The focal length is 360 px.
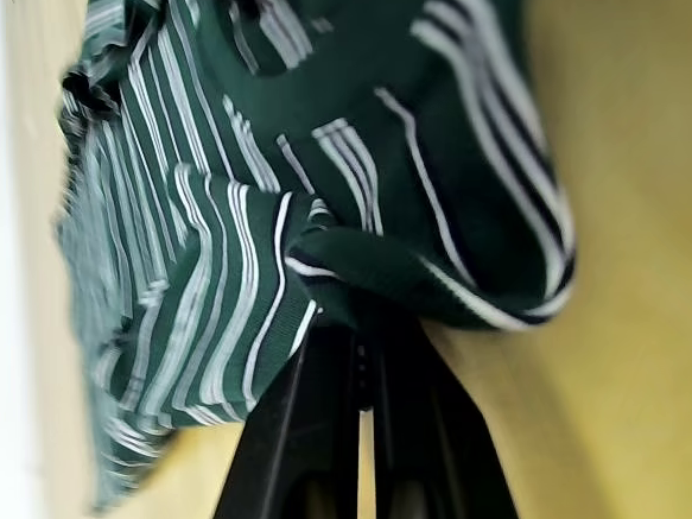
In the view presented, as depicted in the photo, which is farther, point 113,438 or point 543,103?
point 113,438

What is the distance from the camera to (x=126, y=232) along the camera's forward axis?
0.225m

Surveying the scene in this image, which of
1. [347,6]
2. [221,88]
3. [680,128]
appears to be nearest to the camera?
[680,128]

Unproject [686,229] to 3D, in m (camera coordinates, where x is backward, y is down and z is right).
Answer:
(-0.061, -0.005, 0.059)

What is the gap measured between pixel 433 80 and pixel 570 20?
1.14 inches

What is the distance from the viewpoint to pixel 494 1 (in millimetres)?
78

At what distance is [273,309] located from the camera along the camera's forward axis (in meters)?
0.118

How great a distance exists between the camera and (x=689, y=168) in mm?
60

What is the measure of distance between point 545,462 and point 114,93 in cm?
29.8

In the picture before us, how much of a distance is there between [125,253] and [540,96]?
23.3cm

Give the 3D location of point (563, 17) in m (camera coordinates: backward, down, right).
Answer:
(-0.076, -0.050, 0.045)

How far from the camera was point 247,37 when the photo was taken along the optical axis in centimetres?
13.1

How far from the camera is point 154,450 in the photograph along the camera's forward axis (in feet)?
0.655

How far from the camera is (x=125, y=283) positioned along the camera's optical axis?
8.69 inches

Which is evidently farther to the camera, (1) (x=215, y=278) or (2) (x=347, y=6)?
(1) (x=215, y=278)

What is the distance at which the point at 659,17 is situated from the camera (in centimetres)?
6.3

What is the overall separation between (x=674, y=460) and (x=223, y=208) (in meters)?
0.145

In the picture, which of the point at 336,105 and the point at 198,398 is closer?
the point at 336,105

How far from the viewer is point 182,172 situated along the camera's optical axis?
0.547 feet

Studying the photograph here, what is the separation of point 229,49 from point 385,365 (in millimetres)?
129

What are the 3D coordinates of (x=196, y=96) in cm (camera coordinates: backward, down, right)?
(-15.8, -6.9, -6.4)

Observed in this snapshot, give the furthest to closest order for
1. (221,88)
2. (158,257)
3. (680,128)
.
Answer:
(158,257)
(221,88)
(680,128)

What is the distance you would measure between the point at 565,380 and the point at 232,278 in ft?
0.367
